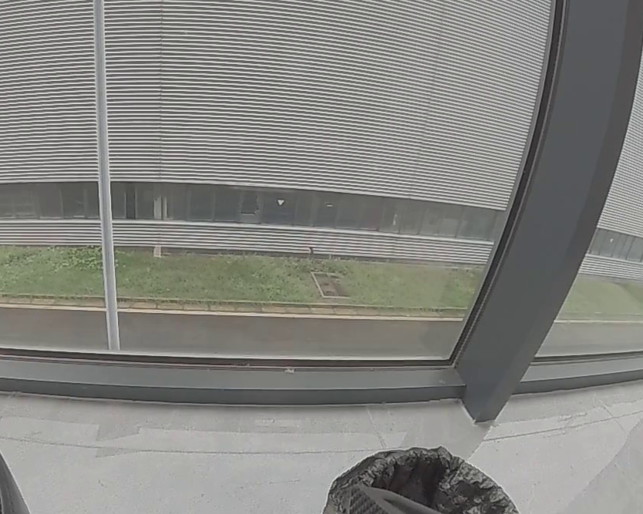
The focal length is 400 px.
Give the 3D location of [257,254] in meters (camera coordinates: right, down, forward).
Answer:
(-0.118, -0.005, 0.762)

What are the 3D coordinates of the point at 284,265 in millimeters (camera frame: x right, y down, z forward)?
(-71, 16, 789)

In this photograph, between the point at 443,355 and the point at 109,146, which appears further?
the point at 443,355

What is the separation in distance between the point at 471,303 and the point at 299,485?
1.879ft

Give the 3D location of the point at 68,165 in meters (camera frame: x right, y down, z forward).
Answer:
(-0.412, -0.168, 0.575)

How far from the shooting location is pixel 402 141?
759 millimetres

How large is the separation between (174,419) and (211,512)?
0.21 metres

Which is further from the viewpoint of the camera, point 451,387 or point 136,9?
point 451,387

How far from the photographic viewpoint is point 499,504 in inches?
18.14

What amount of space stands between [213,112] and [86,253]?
0.35 metres

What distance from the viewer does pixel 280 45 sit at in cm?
62.1

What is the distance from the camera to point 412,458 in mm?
491

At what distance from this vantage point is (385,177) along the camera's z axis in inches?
30.64

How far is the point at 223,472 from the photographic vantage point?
2.081 ft

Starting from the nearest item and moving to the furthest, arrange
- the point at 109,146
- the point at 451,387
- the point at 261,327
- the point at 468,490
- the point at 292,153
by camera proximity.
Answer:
the point at 468,490
the point at 109,146
the point at 292,153
the point at 261,327
the point at 451,387

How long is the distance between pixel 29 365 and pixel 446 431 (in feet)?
3.03

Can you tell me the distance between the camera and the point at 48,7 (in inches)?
18.42

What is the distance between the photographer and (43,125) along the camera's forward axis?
53.4 centimetres

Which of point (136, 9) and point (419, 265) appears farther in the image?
point (419, 265)

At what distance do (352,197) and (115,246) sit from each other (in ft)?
1.48

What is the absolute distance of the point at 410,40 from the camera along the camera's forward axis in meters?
0.69

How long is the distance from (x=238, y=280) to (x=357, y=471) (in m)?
0.43

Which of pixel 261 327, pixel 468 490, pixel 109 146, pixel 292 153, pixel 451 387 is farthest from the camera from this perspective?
pixel 451 387
